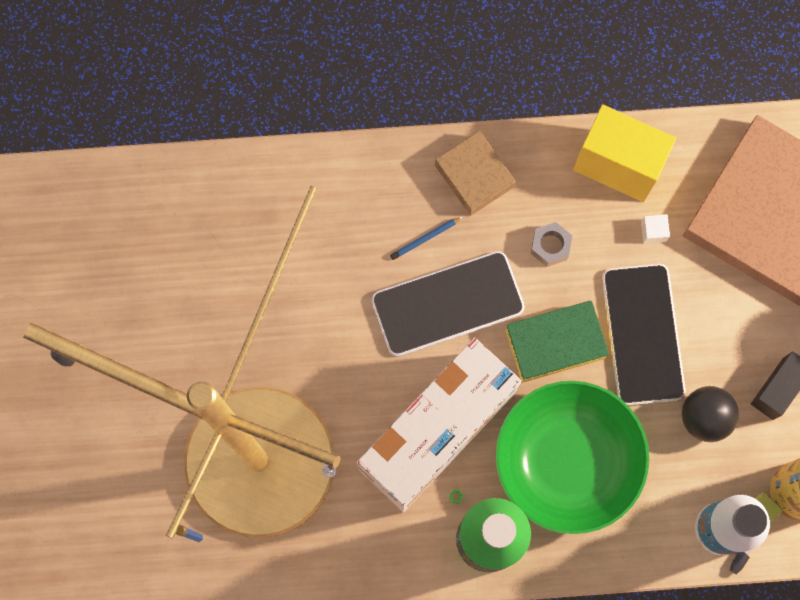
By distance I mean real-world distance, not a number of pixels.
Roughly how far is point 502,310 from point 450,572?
271 mm

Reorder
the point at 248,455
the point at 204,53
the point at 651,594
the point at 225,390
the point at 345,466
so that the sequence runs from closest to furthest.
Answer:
the point at 225,390 → the point at 248,455 → the point at 345,466 → the point at 651,594 → the point at 204,53

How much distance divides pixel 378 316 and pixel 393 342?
0.103 ft

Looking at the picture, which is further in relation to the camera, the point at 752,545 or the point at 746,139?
the point at 746,139

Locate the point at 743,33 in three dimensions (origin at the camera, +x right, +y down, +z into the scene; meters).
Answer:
(0.578, -0.448, 2.616)

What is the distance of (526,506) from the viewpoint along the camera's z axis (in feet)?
5.060

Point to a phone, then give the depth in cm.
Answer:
(643, 334), 159.7 cm

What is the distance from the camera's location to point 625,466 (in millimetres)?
1563

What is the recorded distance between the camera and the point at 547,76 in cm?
260.0

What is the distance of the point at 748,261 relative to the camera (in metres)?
1.591

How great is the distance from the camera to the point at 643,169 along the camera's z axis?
1553mm

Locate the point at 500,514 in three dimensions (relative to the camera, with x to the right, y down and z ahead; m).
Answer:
(0.090, 0.193, 1.399)

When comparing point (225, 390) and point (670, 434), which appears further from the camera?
point (670, 434)

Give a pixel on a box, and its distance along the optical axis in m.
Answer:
(475, 173), 1.614 m

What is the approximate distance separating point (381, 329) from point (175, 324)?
0.213m

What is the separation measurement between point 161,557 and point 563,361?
1.475 ft

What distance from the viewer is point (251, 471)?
1.562 meters

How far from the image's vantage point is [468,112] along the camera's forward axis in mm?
2587

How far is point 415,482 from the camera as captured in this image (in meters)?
1.482
